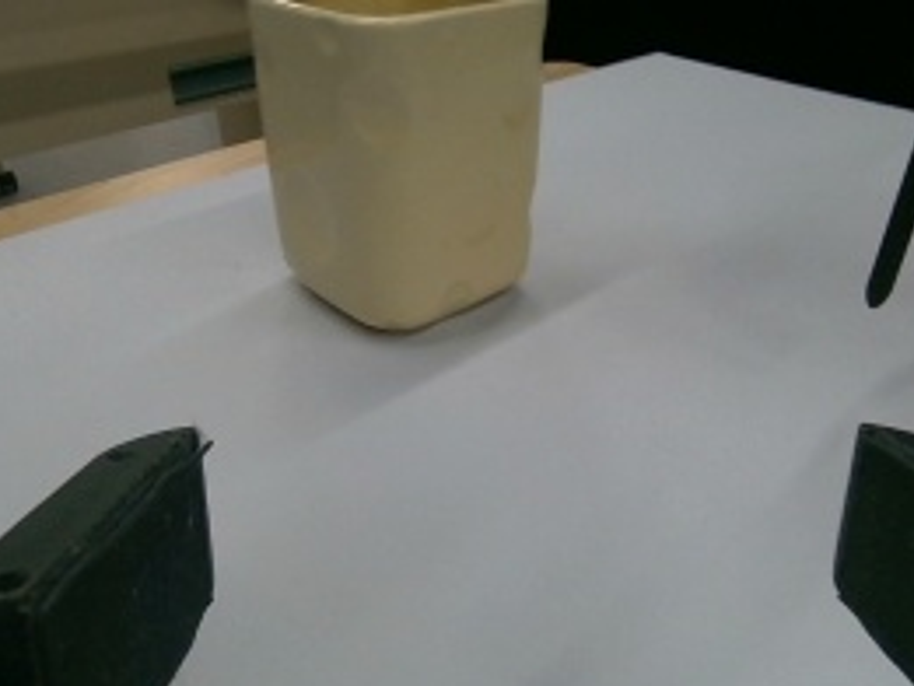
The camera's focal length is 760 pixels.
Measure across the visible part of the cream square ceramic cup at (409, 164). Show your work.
Actual size ≈ 9.4 cm
Opposite edges: (271, 164), (534, 164)
Apparent size = 534 - 271 = 263 px
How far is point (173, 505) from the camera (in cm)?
8.3
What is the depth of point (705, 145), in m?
0.450
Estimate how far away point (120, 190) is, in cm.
44.5
